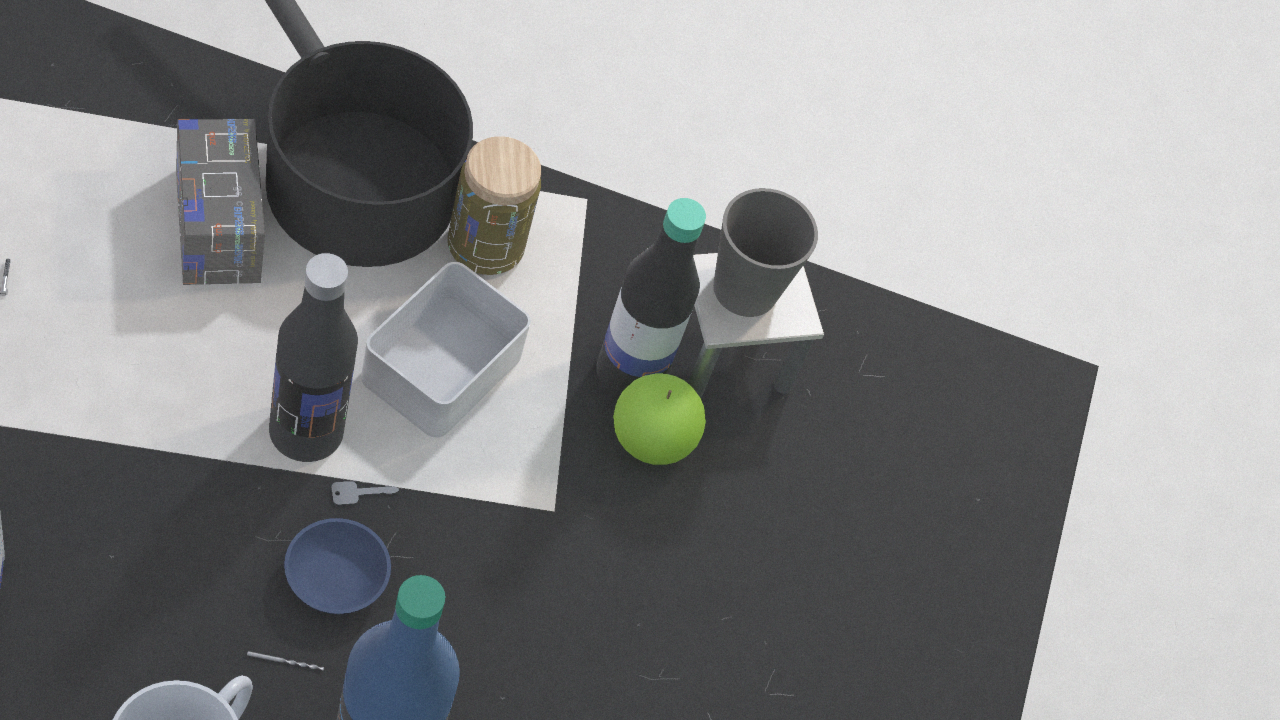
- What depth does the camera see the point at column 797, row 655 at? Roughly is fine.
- Approx. 1.8 metres.
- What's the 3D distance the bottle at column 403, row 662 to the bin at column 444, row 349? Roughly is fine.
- Approx. 0.5 metres.
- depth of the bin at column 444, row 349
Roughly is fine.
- Approx. 1.9 metres.
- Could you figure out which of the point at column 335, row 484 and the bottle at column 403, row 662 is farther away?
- The point at column 335, row 484.
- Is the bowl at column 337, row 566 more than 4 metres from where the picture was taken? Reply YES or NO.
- NO.
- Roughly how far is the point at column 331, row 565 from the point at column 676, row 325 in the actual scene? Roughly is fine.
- Approx. 0.3 metres.
